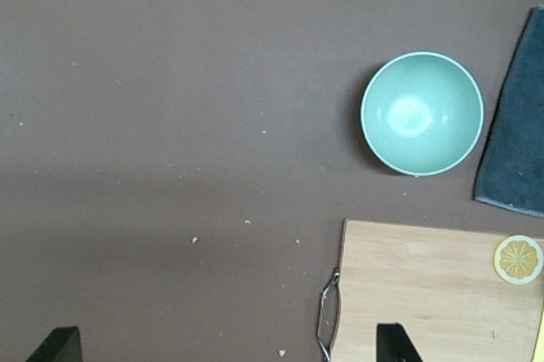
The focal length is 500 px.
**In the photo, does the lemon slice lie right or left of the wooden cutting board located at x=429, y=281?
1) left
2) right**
2

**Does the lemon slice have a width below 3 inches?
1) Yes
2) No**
1

